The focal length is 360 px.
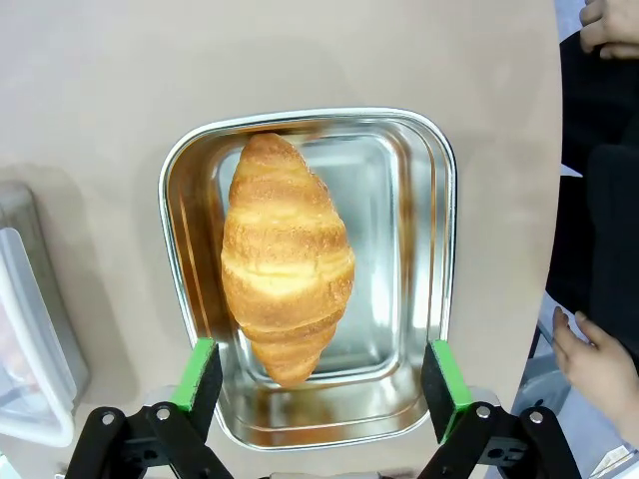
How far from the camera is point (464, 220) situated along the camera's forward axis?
21.2 centimetres

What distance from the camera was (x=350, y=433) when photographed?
198 millimetres

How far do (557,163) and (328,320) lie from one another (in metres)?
0.185

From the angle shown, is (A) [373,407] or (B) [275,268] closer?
(B) [275,268]

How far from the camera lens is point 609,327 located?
297 millimetres

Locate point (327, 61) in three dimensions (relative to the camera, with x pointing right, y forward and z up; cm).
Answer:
(0.4, 17.7, 10.0)

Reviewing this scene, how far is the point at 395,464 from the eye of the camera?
286 millimetres

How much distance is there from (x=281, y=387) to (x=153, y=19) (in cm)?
24.4

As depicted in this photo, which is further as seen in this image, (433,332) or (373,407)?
(373,407)

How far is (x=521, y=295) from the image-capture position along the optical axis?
235 mm

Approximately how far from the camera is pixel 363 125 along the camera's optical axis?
166 mm

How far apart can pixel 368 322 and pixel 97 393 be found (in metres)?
0.226

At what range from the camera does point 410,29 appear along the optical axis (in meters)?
0.173

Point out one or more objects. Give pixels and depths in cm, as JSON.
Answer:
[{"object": "bread", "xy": [288, 270], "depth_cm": 16.0}, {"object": "small steel pan", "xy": [444, 200], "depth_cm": 15.5}]

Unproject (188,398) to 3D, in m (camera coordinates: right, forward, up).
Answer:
(-0.040, 0.097, -0.046)

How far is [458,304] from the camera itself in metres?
0.233

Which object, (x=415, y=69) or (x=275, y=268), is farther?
(x=415, y=69)

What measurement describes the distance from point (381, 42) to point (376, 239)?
4.48 inches
